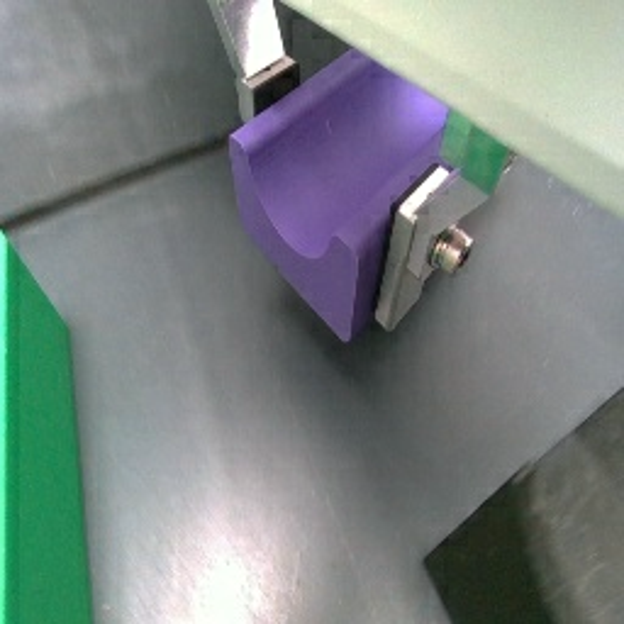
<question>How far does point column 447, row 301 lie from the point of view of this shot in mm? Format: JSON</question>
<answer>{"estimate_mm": 196}</answer>
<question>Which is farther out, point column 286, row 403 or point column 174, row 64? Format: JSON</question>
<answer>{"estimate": "point column 174, row 64"}</answer>
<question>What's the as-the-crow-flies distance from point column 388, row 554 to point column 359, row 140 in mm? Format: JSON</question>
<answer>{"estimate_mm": 127}</answer>
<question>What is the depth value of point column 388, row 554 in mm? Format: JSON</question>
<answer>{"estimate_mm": 143}</answer>
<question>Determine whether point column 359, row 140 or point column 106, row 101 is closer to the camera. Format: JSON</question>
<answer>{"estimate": "point column 359, row 140"}</answer>
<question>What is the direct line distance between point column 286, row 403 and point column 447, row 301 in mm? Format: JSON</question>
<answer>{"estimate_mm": 92}</answer>
